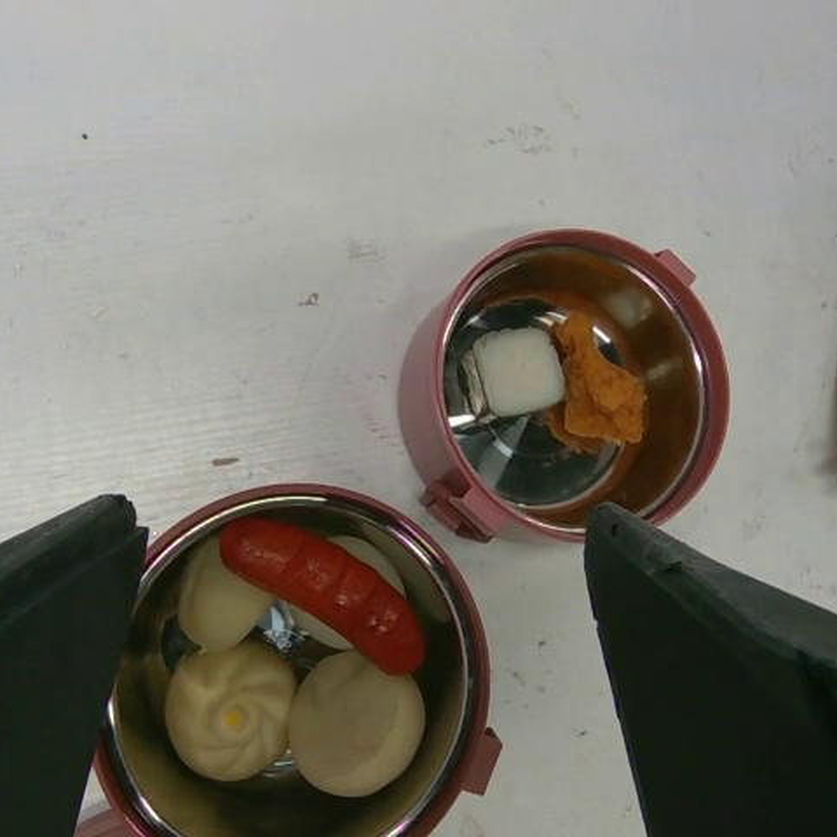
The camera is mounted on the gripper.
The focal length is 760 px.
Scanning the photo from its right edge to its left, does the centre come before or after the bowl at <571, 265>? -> after
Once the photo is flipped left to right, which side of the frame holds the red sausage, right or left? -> right
